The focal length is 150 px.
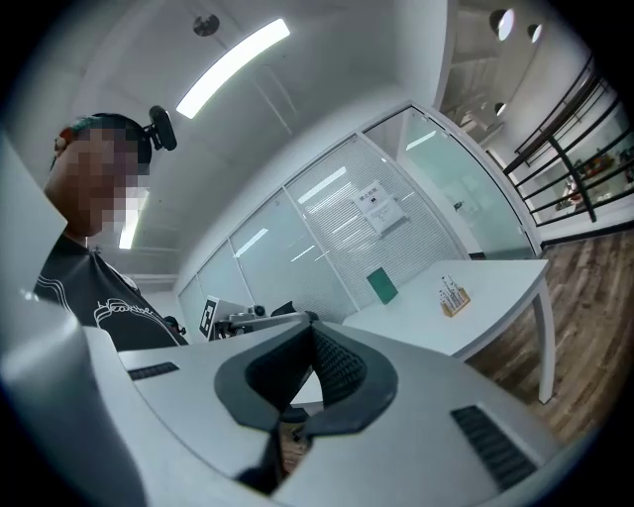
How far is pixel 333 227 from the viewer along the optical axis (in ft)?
4.912

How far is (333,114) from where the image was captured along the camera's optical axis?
1614 millimetres

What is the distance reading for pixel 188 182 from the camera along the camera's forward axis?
203.1 cm

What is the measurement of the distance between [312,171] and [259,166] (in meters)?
0.901

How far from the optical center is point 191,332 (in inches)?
91.45

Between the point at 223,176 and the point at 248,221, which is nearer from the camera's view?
the point at 248,221

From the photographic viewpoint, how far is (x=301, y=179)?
5.520ft

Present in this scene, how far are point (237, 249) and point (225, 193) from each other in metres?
1.015

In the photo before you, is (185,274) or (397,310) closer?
(397,310)

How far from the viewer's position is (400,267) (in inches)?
49.21

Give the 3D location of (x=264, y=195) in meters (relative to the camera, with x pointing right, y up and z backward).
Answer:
(-0.673, 0.717, -1.854)

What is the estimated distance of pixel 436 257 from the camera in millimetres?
1144

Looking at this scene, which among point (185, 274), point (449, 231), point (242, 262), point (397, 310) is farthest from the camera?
point (185, 274)

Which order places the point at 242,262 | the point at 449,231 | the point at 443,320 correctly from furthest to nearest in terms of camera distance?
the point at 242,262, the point at 449,231, the point at 443,320

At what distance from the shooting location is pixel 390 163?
52.55 inches

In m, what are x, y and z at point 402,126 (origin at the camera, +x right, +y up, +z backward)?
(1.048, 1.503, -1.360)

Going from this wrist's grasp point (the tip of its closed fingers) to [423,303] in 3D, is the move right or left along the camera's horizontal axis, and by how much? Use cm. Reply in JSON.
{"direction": "right", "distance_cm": 57.2}

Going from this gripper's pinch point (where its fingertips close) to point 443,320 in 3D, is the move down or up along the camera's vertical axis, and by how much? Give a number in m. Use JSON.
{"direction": "down", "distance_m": 0.212}

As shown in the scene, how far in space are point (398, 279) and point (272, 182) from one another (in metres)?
1.842

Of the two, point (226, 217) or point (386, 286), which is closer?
point (386, 286)

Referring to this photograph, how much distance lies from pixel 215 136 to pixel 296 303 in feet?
8.758

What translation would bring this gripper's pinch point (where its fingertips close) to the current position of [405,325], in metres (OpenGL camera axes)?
(0.428, -0.302, -0.496)

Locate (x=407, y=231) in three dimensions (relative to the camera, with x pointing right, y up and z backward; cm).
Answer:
(84.1, 17.3, -125.3)

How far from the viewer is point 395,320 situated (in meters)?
0.718

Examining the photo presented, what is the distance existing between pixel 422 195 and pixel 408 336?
4.163 ft

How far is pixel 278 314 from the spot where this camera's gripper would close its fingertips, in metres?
1.427

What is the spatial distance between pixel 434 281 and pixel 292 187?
1.674 meters
